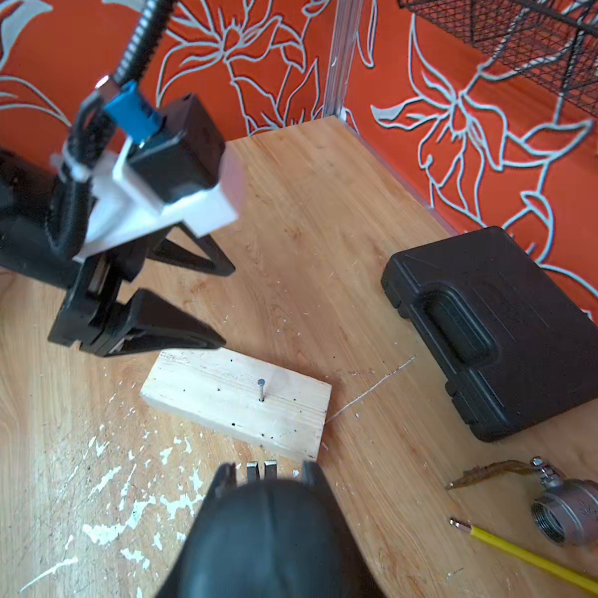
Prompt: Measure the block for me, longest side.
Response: 204mm

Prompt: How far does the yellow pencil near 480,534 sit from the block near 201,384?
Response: 319mm

